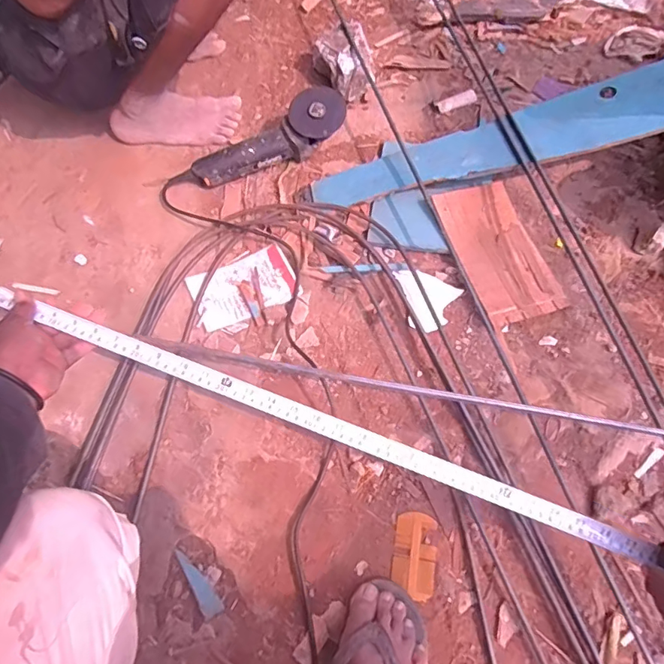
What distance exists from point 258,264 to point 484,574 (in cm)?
57.1

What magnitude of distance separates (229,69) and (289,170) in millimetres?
306

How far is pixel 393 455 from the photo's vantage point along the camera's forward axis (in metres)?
0.493

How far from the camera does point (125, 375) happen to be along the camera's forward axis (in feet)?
2.437

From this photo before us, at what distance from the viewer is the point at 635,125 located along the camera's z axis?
732 mm

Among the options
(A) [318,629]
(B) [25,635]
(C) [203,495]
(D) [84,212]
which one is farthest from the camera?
(D) [84,212]

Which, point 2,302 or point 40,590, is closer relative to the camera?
point 40,590

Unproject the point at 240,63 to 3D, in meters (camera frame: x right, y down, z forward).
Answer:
(-0.192, -0.566, 1.027)

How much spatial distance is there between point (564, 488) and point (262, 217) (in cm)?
62.5

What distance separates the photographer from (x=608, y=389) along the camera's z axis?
2.295ft

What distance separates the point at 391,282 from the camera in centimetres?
80.4

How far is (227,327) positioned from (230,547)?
324mm

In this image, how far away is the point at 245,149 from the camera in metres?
0.855

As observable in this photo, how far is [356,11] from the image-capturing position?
1057 millimetres

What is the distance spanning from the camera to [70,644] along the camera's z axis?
37.4 centimetres

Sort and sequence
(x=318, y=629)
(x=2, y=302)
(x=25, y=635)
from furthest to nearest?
(x=318, y=629) → (x=2, y=302) → (x=25, y=635)

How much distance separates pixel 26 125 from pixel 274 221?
546 mm

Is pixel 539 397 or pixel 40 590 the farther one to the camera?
pixel 539 397

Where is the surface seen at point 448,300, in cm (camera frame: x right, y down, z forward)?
(18.9, -5.2, 78.8)

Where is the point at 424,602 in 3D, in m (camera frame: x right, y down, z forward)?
(0.117, 0.340, 0.612)

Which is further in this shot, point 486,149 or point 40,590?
point 486,149

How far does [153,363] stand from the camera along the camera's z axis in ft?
1.688

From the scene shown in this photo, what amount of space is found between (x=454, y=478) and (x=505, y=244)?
0.454m
